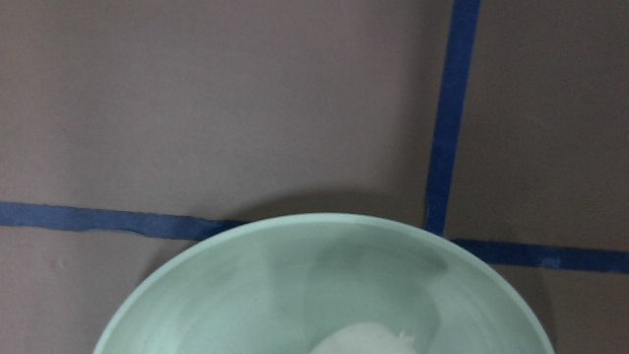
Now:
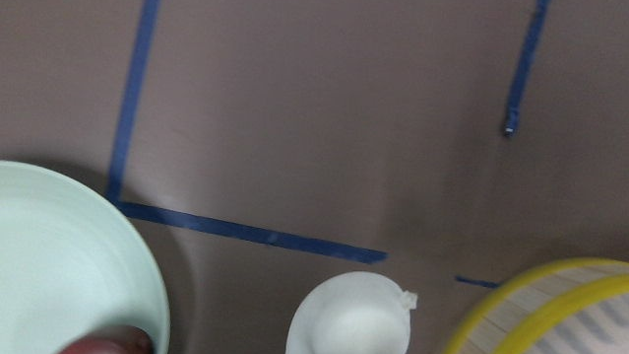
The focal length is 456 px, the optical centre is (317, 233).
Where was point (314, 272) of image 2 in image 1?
out of view
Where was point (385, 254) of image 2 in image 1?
out of view
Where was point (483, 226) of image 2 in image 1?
out of view
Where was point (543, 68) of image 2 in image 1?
out of view
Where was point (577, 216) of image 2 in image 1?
out of view
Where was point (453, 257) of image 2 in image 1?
out of view
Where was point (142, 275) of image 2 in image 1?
[502, 349]
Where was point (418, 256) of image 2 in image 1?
out of view
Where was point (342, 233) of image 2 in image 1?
out of view
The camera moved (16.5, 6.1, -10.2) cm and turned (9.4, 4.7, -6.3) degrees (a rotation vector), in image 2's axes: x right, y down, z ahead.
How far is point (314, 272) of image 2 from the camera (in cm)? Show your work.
Same point in image 1: out of view, so can't triangulate
Depth by eye: about 30.8 cm
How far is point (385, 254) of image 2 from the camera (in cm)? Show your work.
Same point in image 1: out of view, so can't triangulate
Depth by eye: about 31.0 cm
